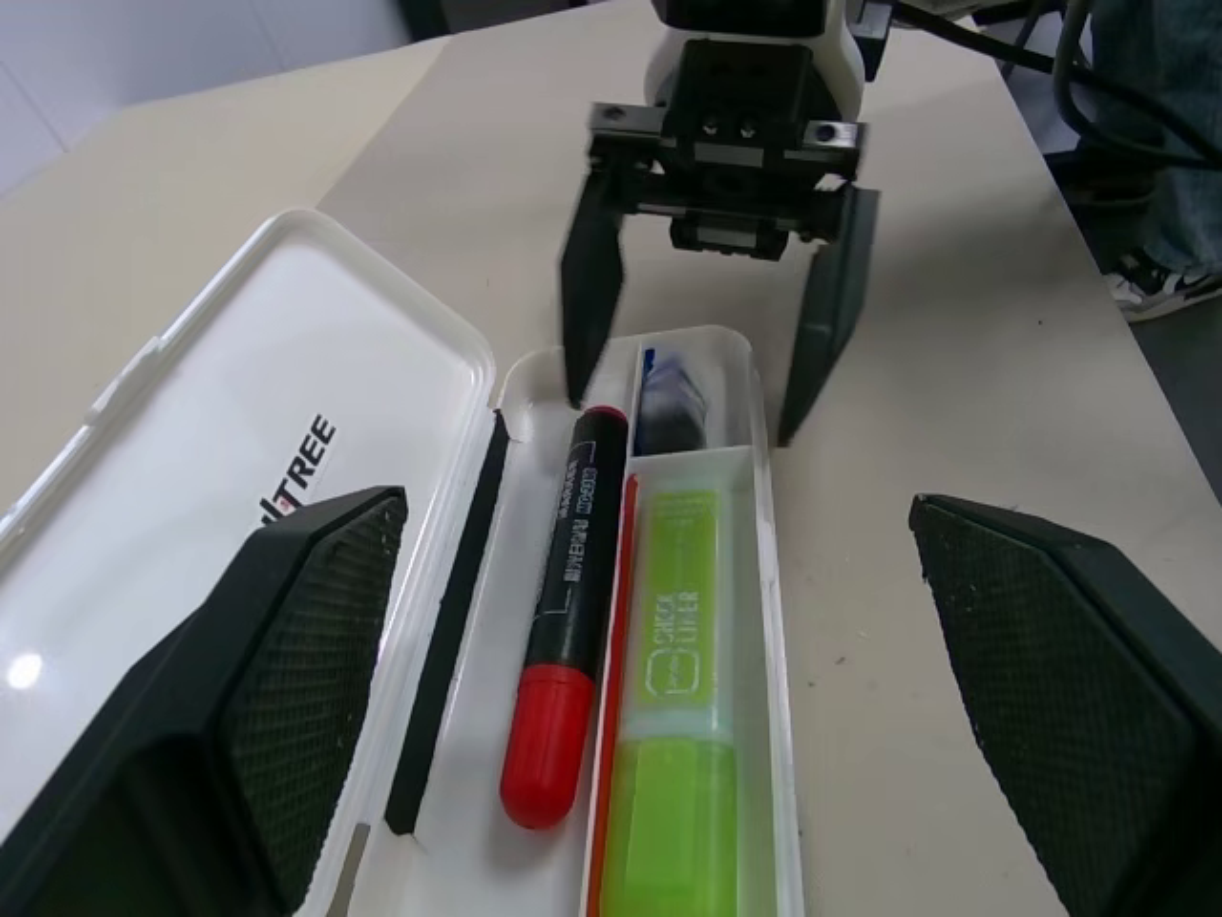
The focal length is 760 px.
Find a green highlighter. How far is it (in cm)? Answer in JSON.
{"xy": [673, 820], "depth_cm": 14.8}
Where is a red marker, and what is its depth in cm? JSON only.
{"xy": [548, 726], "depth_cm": 16.7}
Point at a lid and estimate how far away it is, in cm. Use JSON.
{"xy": [312, 381], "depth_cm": 20.1}
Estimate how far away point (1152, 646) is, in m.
0.062
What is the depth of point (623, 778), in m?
0.158
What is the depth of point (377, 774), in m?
0.165
